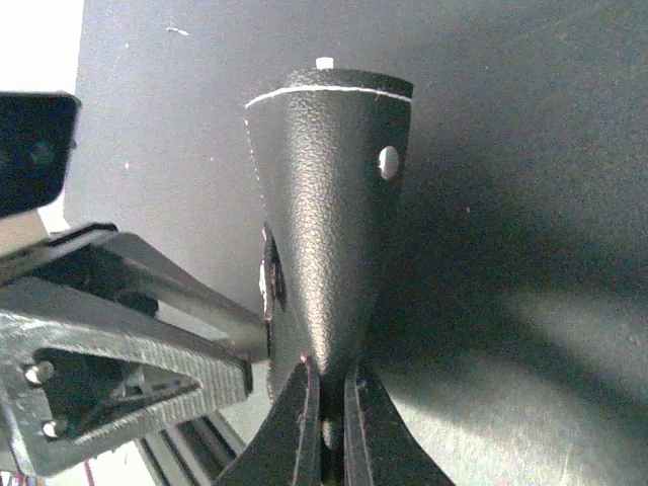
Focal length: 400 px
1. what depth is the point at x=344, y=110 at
Depth: 0.076 metres.
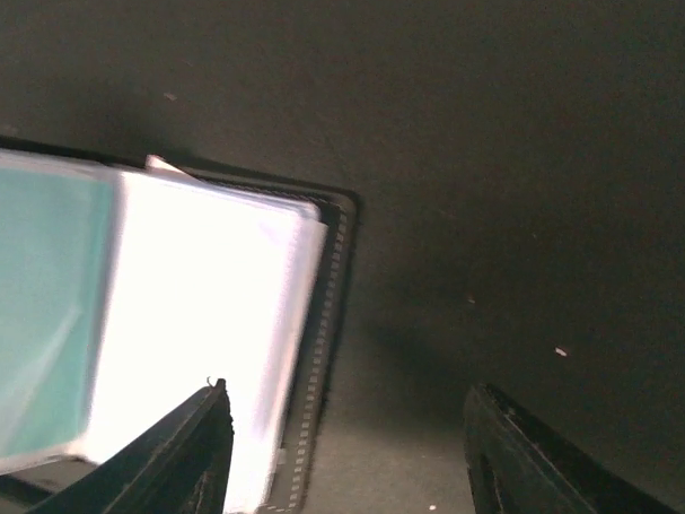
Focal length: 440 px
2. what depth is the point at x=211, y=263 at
Depth: 0.144 metres.
